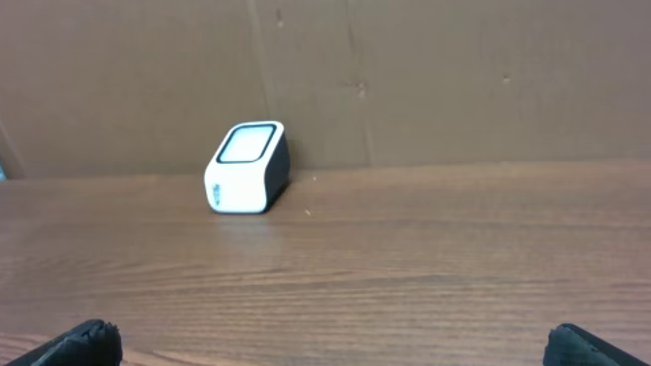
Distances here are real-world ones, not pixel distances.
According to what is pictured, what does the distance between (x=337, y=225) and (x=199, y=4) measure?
39.0 cm

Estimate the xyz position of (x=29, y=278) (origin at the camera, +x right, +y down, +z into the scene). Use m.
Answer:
(-0.353, 0.115, 0.525)

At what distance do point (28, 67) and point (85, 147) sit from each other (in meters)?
0.171

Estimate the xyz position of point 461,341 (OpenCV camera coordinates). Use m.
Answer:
(0.103, 0.120, 0.323)

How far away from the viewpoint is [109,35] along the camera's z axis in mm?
715

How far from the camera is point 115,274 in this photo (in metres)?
0.500

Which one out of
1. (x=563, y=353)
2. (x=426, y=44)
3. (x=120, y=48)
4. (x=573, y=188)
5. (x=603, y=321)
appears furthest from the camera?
(x=120, y=48)

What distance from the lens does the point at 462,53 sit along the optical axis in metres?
0.550

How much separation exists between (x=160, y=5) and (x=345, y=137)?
1.125 ft

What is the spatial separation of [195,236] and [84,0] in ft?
1.469

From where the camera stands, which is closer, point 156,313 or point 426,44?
point 156,313

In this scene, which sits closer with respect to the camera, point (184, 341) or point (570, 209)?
point (184, 341)

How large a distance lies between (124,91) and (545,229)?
690mm

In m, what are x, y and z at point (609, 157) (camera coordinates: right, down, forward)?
(0.371, -0.033, 0.548)

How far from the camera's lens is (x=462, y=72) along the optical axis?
560 mm

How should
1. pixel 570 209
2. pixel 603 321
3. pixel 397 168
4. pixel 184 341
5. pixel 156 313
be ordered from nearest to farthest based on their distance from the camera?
1. pixel 603 321
2. pixel 184 341
3. pixel 156 313
4. pixel 570 209
5. pixel 397 168

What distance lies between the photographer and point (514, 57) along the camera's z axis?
532mm

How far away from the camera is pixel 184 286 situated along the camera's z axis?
1.488 feet

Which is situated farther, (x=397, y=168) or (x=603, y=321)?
(x=397, y=168)

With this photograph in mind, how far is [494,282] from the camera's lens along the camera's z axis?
0.376 meters

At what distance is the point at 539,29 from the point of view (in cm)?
51.0

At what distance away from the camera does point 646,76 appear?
0.496 m

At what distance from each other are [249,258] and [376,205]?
0.557ft
